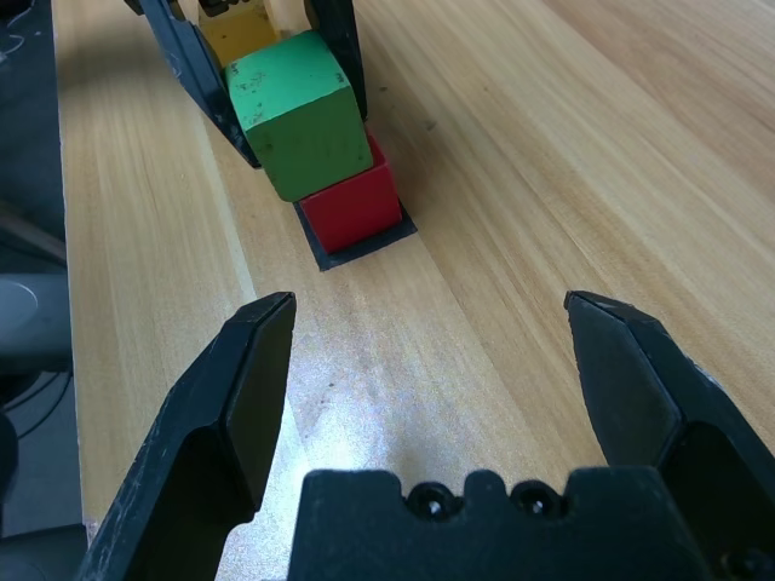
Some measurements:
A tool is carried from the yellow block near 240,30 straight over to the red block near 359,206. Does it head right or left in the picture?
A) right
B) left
A) right
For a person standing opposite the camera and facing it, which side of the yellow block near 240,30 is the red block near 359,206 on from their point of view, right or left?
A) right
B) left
B) left
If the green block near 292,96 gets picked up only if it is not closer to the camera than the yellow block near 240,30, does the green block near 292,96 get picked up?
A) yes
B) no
B) no
